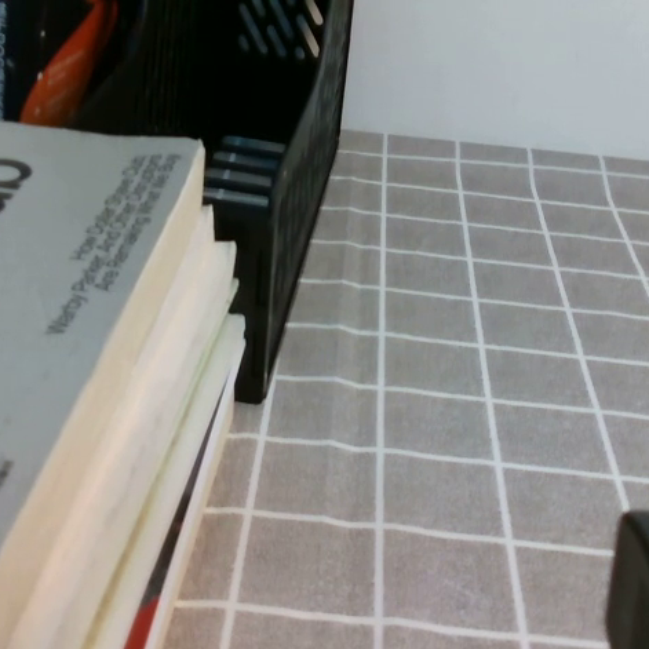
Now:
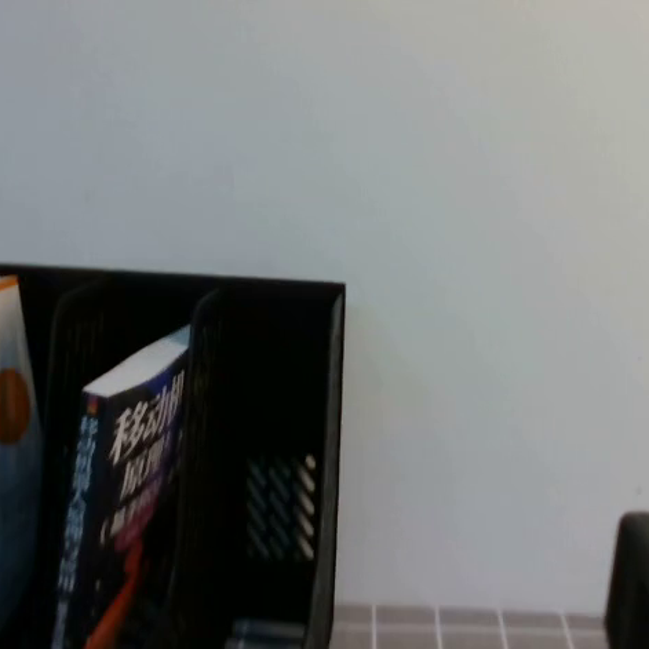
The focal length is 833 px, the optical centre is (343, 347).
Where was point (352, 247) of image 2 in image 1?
out of view
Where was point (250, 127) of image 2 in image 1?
out of view
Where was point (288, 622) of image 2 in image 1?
[287, 140]
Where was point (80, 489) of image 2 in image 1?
out of view
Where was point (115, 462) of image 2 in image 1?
out of view
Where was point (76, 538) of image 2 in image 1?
out of view
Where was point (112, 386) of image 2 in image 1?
out of view
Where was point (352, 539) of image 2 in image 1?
[367, 47]
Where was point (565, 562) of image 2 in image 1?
[616, 95]
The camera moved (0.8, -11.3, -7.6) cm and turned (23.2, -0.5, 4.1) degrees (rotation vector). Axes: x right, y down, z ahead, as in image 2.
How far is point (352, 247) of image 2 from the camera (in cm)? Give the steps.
Match in image 1: out of view, so can't triangulate
Depth by eye ≈ 57.2 cm
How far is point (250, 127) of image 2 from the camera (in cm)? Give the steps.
Match in image 1: out of view, so can't triangulate
Depth by eye ≈ 54.8 cm
